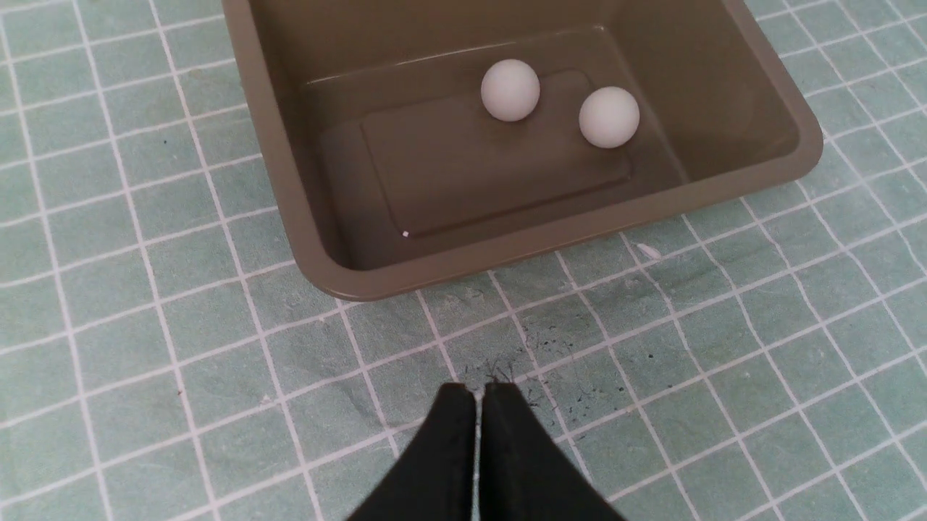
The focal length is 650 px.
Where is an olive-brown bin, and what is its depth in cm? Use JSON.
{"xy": [274, 181], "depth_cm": 31.7}
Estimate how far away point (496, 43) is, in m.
0.481
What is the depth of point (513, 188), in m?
0.435
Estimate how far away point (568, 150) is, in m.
0.454
